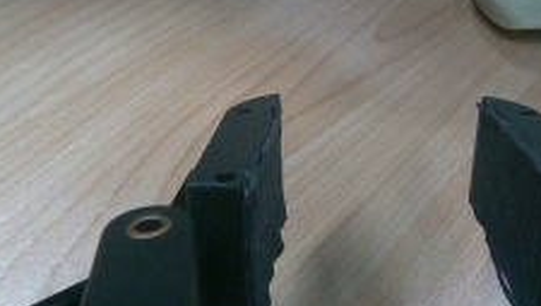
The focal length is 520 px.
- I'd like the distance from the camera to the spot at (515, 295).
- That's 8.1 centimeters.
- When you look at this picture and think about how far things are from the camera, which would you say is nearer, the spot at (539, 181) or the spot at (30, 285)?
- Closer: the spot at (539, 181)
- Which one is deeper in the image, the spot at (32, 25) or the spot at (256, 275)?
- Farther: the spot at (32, 25)
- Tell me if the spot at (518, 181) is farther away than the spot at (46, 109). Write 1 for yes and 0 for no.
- 0
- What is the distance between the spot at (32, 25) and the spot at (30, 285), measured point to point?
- Around 8.2 centimeters.
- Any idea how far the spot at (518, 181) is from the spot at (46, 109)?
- My estimate is 12.0 centimeters.
